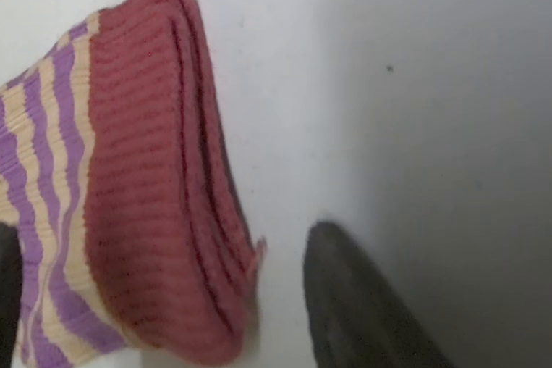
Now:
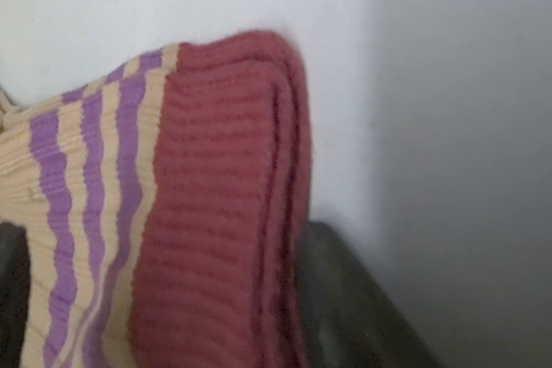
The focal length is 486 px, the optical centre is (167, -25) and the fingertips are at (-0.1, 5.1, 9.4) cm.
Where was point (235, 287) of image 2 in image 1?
[165, 185]
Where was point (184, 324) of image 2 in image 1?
[130, 233]
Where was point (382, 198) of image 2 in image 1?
[258, 77]
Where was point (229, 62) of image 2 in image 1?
[136, 12]
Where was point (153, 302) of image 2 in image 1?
[103, 225]
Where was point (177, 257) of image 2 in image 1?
[118, 182]
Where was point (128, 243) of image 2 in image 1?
[77, 187]
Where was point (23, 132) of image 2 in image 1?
out of view
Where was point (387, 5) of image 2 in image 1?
out of view
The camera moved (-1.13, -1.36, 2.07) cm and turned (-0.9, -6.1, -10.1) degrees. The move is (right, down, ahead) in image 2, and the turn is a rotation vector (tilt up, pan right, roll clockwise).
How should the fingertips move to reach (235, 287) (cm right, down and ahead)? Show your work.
Same point in image 1: (165, 185)
Lens distortion: small
Corrected for the turn = (165, 185) rotated by (0.9, 6.1, 10.1) degrees = (180, 177)
Disparity in y = 177 − 287 = -110 px
Pixels from centre = 177 − (-25) = 202 px
Depth = (focal length × move down − pixels from centre × move ahead) ÷ disparity = (486 × (-1.36) − 202 × 2.07) ÷ (-110) = (-660.96 − 418.14) ÷ (-110) = -1079.1 ÷ (-110) = 9.8 cm
Right of the camera ≈ 1.4 cm
Down from the camera ≈ 5.9 cm
Offset = (right, down, depth) − fingertips = (1.4, 5.9, 9.8) − (-0.1, 5.1, 9.4) = (1.5, 0.8, 0.4) cm
Between the fingers? yes
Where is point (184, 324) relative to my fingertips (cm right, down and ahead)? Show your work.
Same point in image 1: (130, 233)
Lens distortion: small
Corrected for the turn = (130, 233) rotated by (0.9, 6.1, 10.1) degrees = (138, 216)
Disparity in y = 216 − 324 = -108 px
Pixels from centre = 216 − (-25) = 241 px
Depth = (focal length × move down − pixels from centre × move ahead) ÷ disparity = (486 × (-1.36) − 241 × 2.07) ÷ (-108) = (-660.96 − 498.87) ÷ (-108) = -1159.83 ÷ (-108) = 10.7 cm
Right of the camera ≈ 0.4 cm
Down from the camera ≈ 7.2 cm
Offset = (right, down, depth) − fingertips = (0.4, 7.2, 10.7) − (-0.1, 5.1, 9.4) = (0.5, 2.1, 1.3) cm
Between the fingers? no
